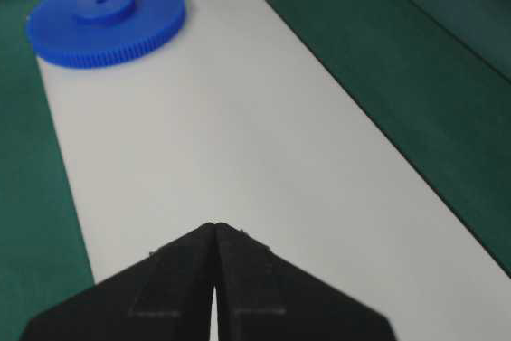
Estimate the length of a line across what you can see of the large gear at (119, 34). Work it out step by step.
True size ≈ 13.5 cm
Edges: (27, 34), (175, 34)
Size in the image = 175 - 27 = 148 px
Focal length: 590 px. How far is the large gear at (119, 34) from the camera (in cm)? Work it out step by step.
Distance = focal length * true size / size in the image = 590 * 13.5 / 148 = 53.8 cm
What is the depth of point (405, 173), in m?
0.37
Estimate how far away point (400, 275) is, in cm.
32.2
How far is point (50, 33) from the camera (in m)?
0.52
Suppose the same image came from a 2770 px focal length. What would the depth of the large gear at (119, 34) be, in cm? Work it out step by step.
Distance = focal length * true size / size in the image = 2770 * 13.5 / 148 = 252.7 cm
